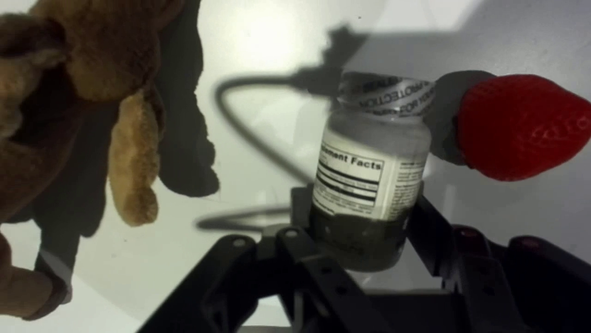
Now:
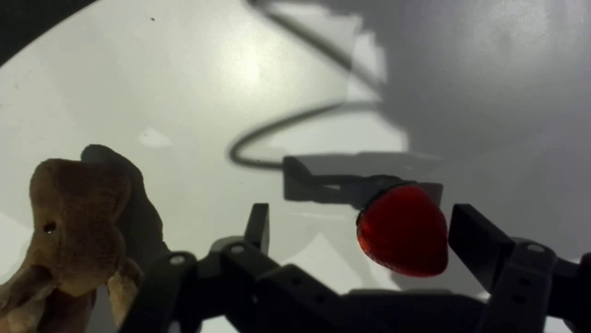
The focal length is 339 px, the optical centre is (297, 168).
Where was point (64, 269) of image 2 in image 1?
[85, 40]
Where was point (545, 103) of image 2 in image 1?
out of view
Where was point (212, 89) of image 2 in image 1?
out of view
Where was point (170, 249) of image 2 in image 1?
[201, 104]
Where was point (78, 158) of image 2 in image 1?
out of view
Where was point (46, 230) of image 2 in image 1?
out of view
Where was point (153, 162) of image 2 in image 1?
out of view
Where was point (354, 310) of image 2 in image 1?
on the gripper
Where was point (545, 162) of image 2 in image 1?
out of view
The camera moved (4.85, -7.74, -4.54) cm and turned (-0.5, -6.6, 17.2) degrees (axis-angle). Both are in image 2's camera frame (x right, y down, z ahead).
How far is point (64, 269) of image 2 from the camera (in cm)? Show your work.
Same point in image 1: (85, 40)
Lens distortion: small
Without the rotation = (85, 40) rotated by (0.5, 6.6, -17.2) degrees = (109, 104)
Parallax in y = 104 - 269 = -165 px
Pixels from centre = 104 - 168 = -64 px
Depth = (focal length · move down - pixels from centre · move ahead) / parallax = (339 · (-7.74) - (-64) · (-4.54)) / (-165) = (-2623.86 - 290.56) / (-165) = -2914.42 / (-165) = 17.7 cm
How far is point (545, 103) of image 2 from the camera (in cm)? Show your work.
Same point in image 1: out of view, so can't triangulate
Depth by eye ≈ 17.0 cm
